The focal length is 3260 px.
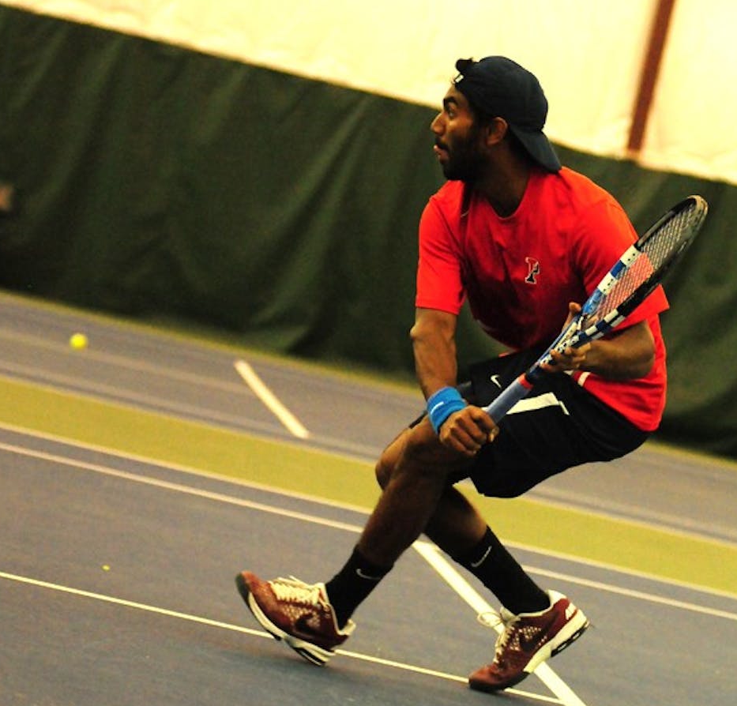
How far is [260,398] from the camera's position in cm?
1659

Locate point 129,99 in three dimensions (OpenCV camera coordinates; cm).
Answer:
(-154, -164, 2104)

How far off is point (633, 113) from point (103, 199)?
11.4ft

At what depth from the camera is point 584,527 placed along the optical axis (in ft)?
42.6

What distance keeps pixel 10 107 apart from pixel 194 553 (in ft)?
40.6

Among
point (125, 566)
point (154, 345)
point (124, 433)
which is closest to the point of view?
point (125, 566)

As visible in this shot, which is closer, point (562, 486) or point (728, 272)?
point (562, 486)

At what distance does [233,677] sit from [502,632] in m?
0.94

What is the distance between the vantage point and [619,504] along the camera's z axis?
14.6 meters

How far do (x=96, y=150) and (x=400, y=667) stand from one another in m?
13.9

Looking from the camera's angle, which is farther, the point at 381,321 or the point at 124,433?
the point at 381,321

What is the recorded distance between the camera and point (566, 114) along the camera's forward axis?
21.1m

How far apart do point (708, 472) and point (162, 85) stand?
471 cm

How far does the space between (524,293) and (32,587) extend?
137 centimetres

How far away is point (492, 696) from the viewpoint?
743 cm

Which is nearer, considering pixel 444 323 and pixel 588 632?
pixel 444 323

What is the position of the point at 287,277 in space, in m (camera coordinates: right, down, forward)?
(-0.52, -0.49, 21.03)

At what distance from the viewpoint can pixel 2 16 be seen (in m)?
21.0

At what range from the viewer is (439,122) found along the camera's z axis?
6.94 m

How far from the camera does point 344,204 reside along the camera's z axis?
21.0m

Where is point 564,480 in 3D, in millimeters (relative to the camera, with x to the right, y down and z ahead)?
(920, 599, 15314)

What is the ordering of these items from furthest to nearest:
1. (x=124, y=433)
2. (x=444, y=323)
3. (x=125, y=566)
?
(x=124, y=433)
(x=125, y=566)
(x=444, y=323)

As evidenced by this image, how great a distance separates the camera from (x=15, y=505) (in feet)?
30.3
